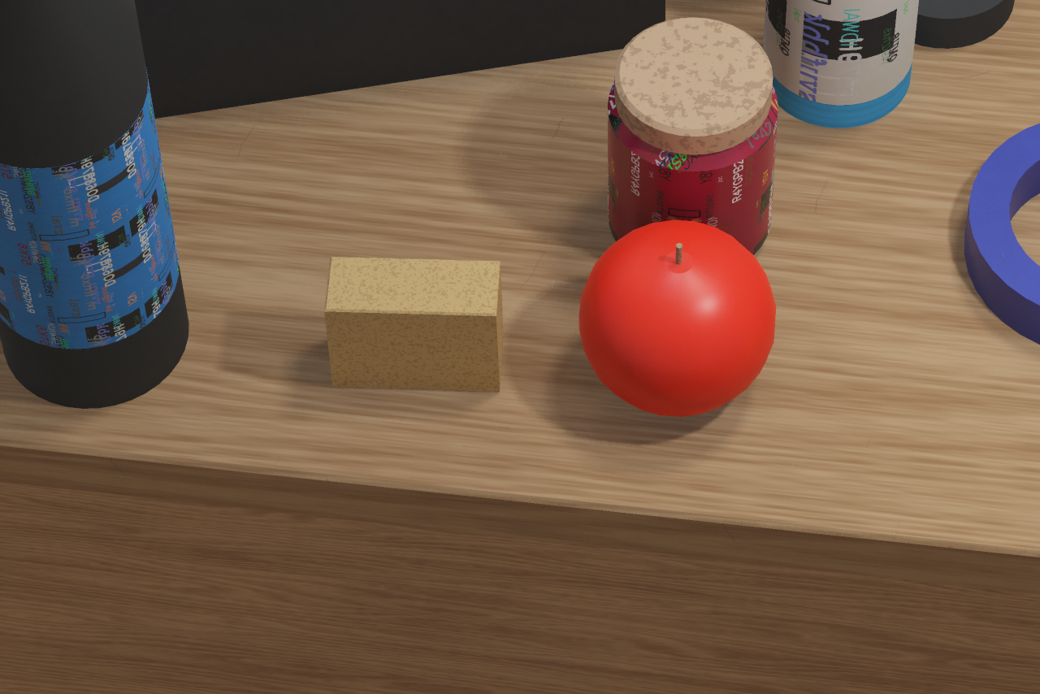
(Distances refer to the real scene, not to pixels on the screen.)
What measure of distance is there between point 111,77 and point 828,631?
1110 millimetres

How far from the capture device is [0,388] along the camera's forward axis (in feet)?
4.417

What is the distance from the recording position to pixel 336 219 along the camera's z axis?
1395 millimetres

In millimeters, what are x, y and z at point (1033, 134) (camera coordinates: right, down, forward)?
(213, -88, 1382)

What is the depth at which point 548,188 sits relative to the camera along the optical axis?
1.402 m

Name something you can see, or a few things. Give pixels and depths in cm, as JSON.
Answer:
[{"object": "jar", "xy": [692, 131], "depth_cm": 129.6}]

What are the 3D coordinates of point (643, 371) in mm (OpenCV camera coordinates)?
(47, 10, 1286)

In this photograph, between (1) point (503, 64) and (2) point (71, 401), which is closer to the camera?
(2) point (71, 401)

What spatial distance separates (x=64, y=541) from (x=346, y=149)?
2.993 feet

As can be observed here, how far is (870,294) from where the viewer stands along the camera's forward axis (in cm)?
136.5

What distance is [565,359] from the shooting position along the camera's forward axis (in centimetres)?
134.8

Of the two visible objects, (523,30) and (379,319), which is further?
(523,30)

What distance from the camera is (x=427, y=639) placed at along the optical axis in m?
2.218

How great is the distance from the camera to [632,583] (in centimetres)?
224.2

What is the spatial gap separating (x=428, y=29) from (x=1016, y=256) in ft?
0.878

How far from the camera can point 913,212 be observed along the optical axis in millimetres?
1390

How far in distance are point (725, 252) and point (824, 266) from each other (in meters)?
0.092
